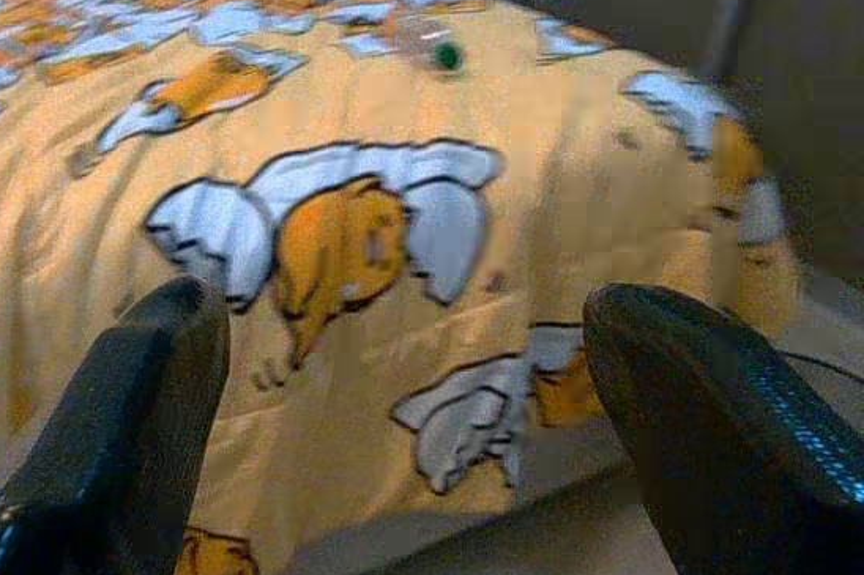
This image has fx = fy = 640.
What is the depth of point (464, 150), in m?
0.597
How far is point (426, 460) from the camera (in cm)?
64.1
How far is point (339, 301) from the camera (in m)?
0.555
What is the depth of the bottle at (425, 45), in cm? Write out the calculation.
True span ≈ 5.5 cm
Edges: (417, 63), (438, 21)
Apparent span = √((438 − 417)² + (63 − 21)²) = 47 px
Distance from the camera = focal length × true span ÷ apparent span = 640 × 5.5 ÷ 47 = 74.9 cm
